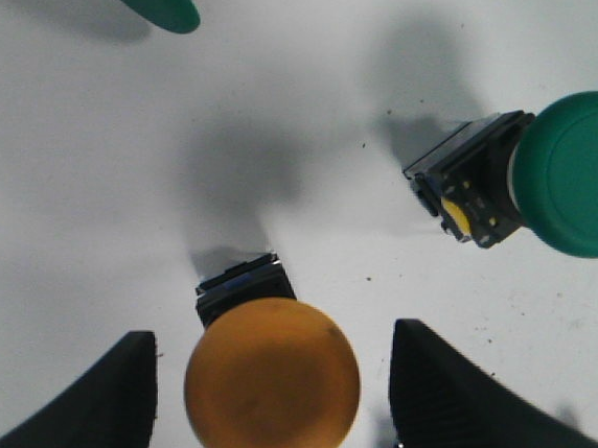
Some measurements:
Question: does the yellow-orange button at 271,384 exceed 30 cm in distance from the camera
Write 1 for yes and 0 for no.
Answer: 0

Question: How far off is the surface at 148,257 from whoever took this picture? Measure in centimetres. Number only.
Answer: 18.6

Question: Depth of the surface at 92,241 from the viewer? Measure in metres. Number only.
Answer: 0.183

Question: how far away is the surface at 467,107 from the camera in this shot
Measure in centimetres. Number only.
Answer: 19.1

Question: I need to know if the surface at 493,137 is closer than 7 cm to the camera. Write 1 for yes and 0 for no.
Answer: 0

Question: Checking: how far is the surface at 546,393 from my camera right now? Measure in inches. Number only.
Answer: 8.2

